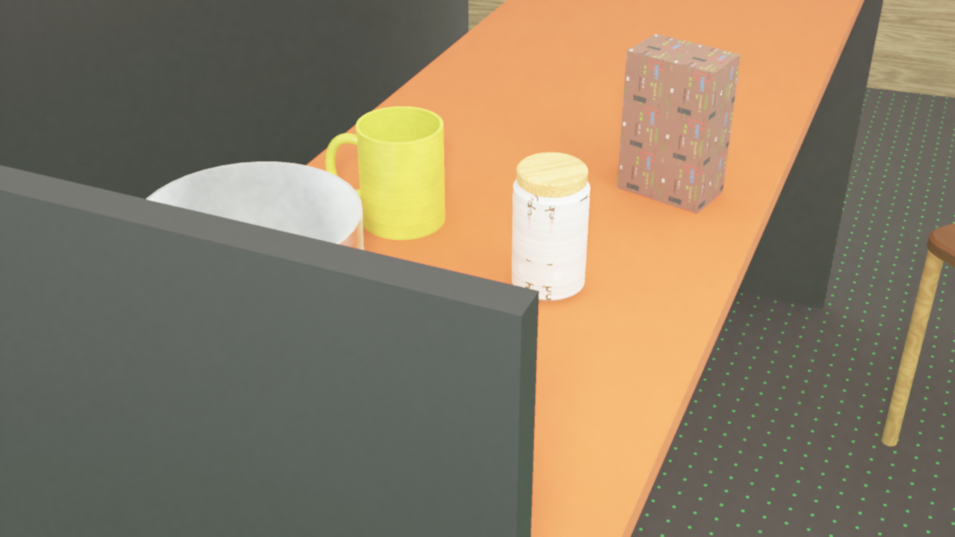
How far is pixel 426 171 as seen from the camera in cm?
115.9

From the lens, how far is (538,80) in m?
1.546

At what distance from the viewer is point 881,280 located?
2693 millimetres

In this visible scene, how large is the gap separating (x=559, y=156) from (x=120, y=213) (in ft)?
1.970

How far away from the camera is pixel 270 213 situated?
3.659 feet

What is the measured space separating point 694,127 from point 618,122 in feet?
0.818

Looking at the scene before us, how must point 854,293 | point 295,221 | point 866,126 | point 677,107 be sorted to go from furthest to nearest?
point 866,126 → point 854,293 → point 677,107 → point 295,221

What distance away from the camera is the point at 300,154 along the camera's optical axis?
203.6cm

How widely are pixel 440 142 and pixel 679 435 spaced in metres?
1.233

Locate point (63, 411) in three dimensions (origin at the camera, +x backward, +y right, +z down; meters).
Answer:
(-0.615, -0.223, 0.077)

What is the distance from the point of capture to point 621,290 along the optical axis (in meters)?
1.110

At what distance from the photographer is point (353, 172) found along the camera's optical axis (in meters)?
1.319

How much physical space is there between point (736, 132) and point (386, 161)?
1.611ft

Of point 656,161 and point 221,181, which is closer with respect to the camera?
point 221,181

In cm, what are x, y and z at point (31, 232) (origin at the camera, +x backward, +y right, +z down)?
(-55.1, -21.5, -1.7)

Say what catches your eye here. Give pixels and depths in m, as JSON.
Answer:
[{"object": "box", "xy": [677, 121], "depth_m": 1.199}]

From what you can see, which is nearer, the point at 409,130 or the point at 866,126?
the point at 409,130

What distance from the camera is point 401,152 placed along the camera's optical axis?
1.138 meters
